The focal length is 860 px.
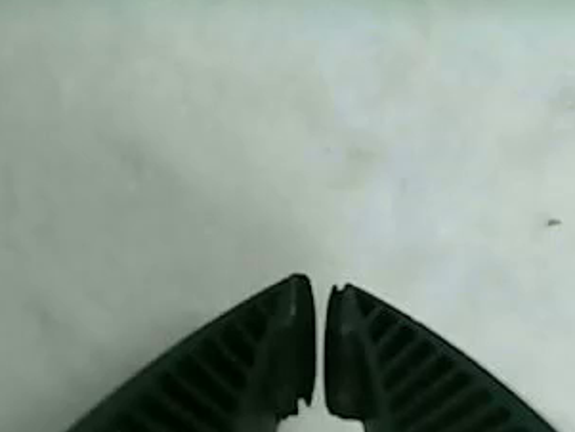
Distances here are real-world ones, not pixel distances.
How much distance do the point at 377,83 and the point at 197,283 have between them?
4.8cm

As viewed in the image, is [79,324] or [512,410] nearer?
[512,410]

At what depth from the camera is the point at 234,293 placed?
0.505 ft

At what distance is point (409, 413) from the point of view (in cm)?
10.6

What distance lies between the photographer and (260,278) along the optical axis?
15.4 centimetres

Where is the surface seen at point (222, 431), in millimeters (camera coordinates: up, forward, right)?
(-26, 107, -8)

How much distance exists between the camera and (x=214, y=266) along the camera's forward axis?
15.4 cm

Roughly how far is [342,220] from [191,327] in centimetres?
3.2

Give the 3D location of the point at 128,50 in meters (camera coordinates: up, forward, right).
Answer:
(0.029, 0.156, -0.028)

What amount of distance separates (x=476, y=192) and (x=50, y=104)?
0.252 feet

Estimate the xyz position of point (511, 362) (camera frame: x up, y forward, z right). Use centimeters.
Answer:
(-2.7, 15.4, 4.1)

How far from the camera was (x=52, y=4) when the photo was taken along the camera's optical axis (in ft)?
0.51

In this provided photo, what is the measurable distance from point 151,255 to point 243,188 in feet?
0.06

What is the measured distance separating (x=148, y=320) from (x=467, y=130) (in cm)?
6.6

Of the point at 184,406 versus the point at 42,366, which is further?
the point at 42,366

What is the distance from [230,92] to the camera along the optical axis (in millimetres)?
156

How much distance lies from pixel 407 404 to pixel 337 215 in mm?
53

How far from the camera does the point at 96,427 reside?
106 millimetres

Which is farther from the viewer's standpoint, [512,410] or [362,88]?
[362,88]

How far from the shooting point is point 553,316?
0.506 ft

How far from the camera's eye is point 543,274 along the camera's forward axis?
154 millimetres
